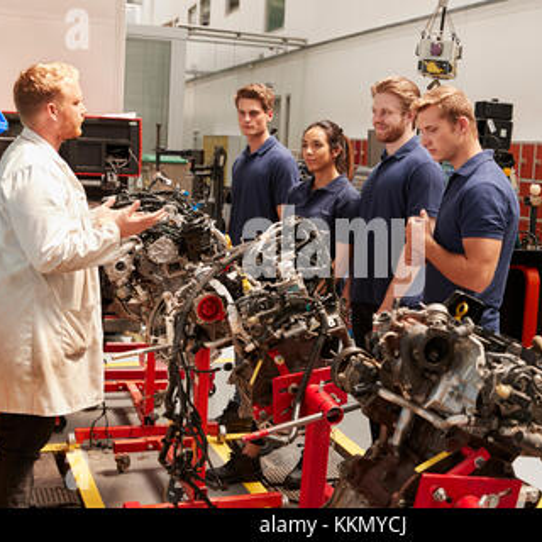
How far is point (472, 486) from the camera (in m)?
1.853
